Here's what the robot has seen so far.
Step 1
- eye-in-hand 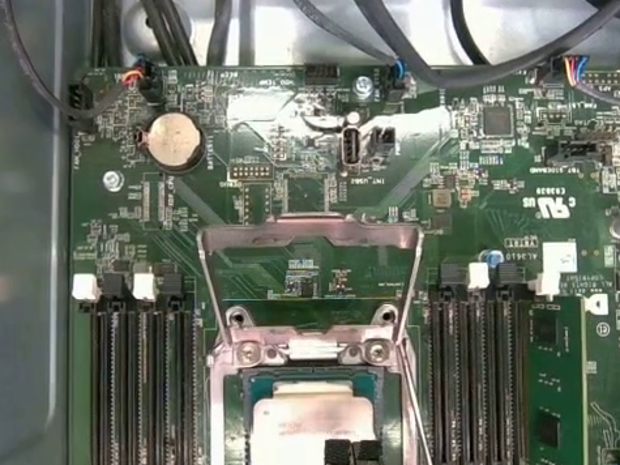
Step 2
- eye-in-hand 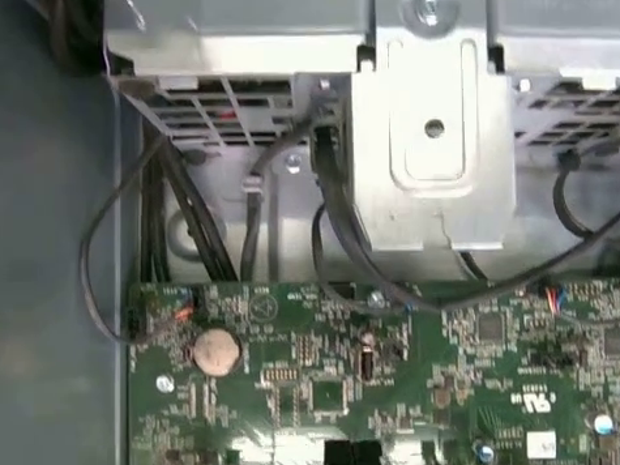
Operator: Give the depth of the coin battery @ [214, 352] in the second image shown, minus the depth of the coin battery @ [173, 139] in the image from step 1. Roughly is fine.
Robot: 35 millimeters
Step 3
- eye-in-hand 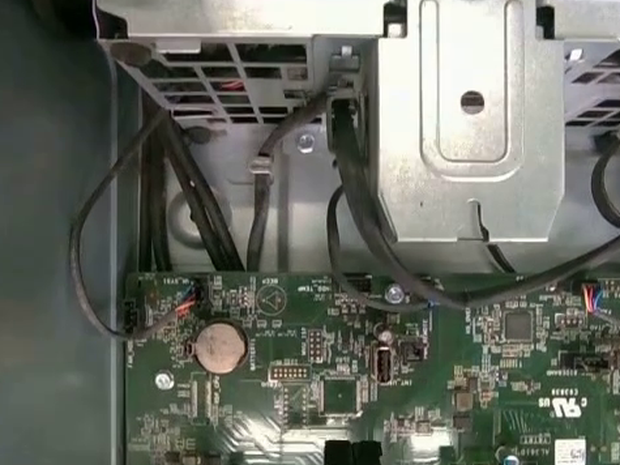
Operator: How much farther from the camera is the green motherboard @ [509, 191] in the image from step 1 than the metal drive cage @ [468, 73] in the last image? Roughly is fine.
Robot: 65 millimeters
